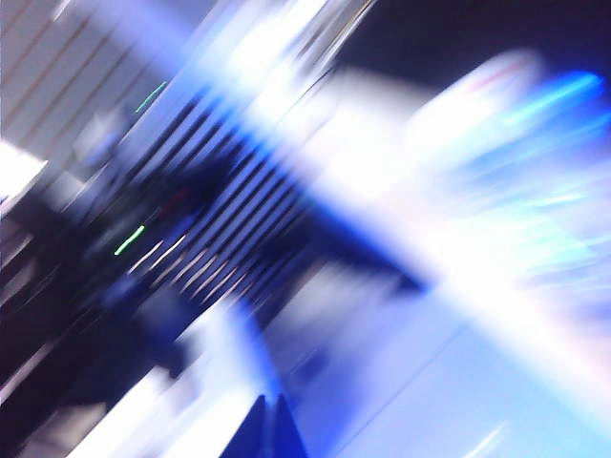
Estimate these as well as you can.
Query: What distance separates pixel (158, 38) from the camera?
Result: 80.7 centimetres.
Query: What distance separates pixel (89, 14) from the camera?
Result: 78.2 centimetres.
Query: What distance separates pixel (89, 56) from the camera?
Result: 79.9 centimetres.
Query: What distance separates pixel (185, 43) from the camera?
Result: 82.5 centimetres.
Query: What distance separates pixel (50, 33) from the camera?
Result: 77.6 centimetres.
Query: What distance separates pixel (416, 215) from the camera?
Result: 39.9 centimetres.
